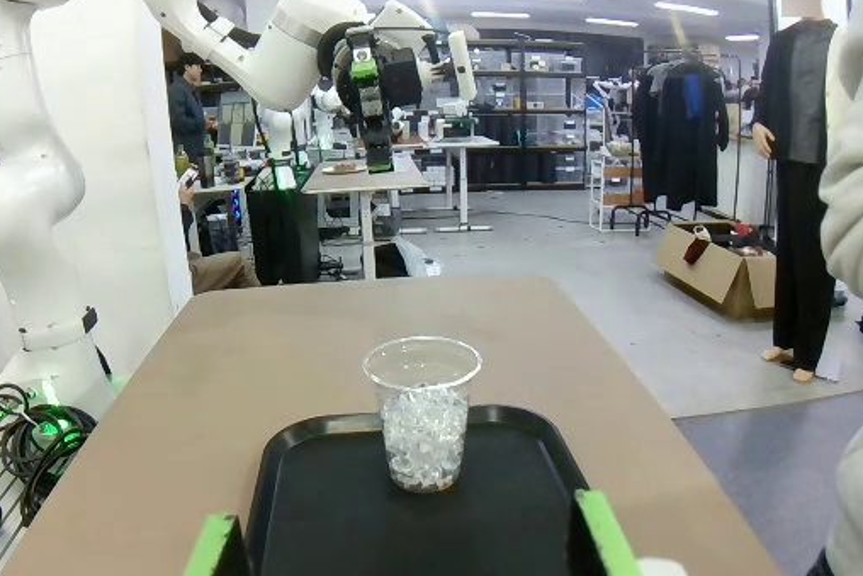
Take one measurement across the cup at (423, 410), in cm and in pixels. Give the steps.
True size ~ 12.1 cm
Opposite edges: (423, 337), (423, 491)
Size in the image = 491 - 337 = 154 px
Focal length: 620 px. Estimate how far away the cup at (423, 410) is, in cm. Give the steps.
Distance from the camera = focal length * true size / size in the image = 620 * 12.1 / 154 = 48.7 cm
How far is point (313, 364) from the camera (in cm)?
71.3
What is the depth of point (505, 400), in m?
0.60
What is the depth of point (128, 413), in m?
0.64
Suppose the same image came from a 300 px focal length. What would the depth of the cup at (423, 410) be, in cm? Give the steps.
Distance from the camera = focal length * true size / size in the image = 300 * 12.1 / 154 = 23.6 cm
